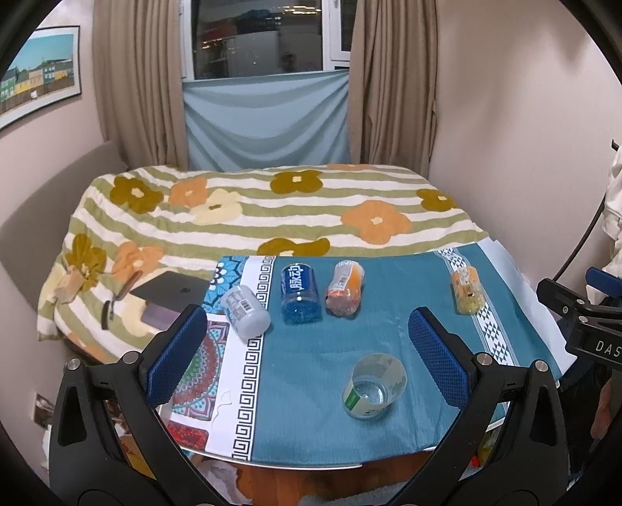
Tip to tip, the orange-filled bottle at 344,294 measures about 0.100 meters.
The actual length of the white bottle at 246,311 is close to 0.089 meters.
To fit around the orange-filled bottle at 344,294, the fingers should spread 0.054 meters.
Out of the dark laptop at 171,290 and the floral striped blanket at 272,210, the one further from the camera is the floral striped blanket.
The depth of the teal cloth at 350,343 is 0.354 meters.
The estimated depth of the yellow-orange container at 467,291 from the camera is 0.356 meters.
